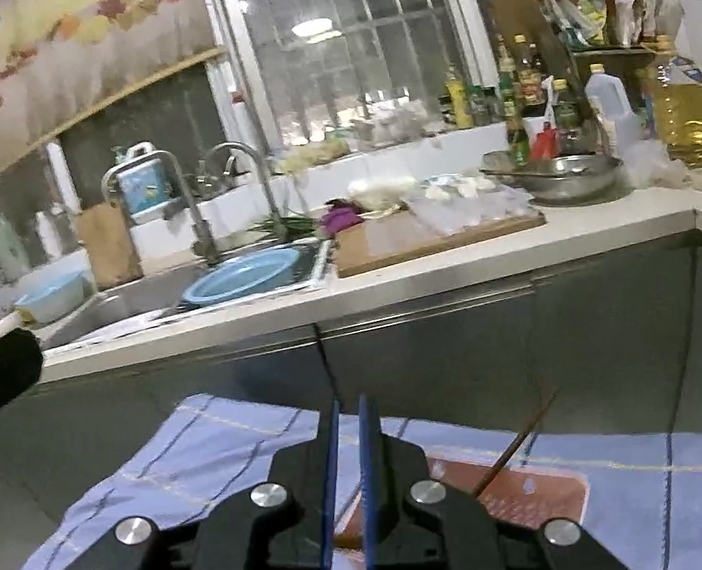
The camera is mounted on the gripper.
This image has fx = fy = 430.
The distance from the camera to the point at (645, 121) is 80 cm.
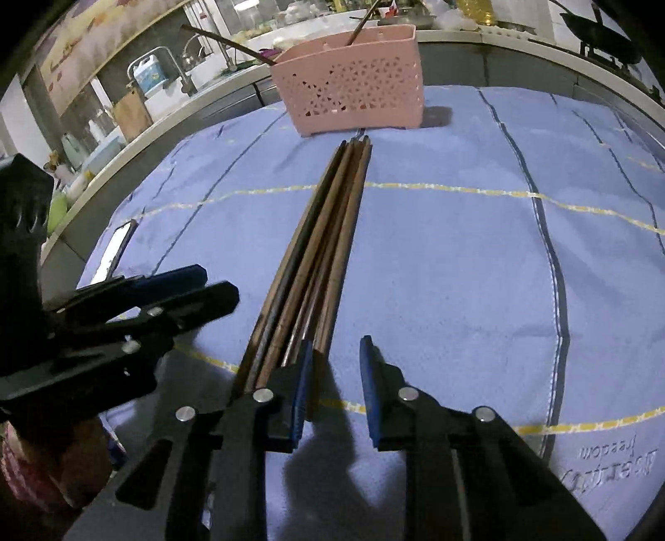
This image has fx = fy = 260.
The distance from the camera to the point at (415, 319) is 13 cm.
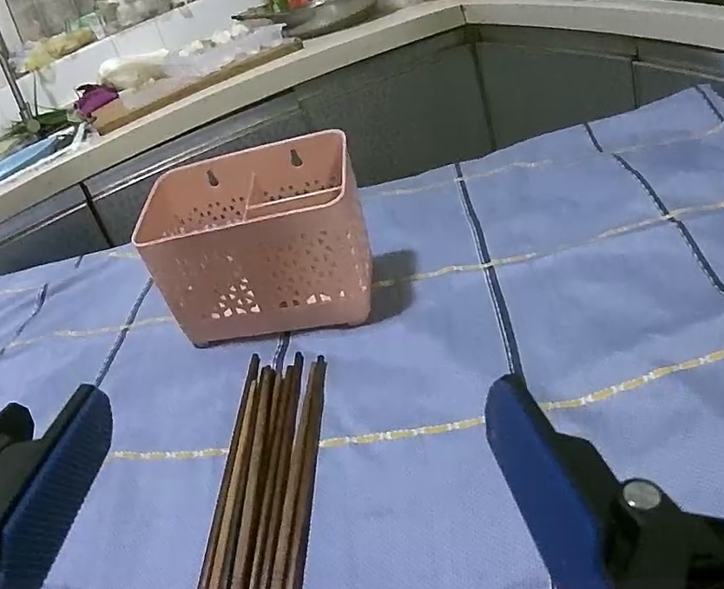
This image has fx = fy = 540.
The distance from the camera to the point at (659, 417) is 26 cm.
